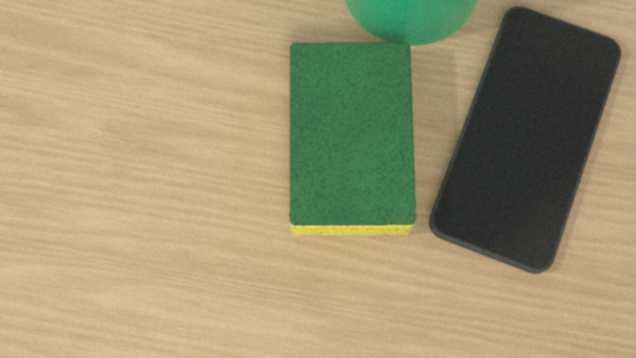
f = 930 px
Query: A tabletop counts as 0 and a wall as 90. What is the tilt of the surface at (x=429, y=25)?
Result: 88°
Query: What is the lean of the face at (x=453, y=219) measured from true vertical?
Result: 90°
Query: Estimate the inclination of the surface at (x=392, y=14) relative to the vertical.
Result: 2°
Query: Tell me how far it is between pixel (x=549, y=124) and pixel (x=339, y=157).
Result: 13.1 cm
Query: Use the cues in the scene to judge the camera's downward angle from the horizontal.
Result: 75°
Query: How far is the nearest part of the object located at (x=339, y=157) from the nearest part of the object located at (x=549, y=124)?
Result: 1.1 cm
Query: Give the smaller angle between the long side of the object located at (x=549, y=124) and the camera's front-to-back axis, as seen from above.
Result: 20°
